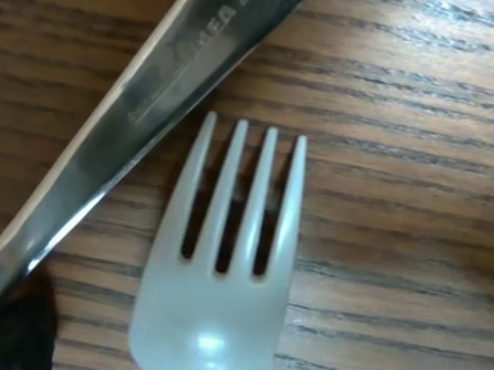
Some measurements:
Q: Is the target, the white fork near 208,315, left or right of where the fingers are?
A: Pretty sure it's left.
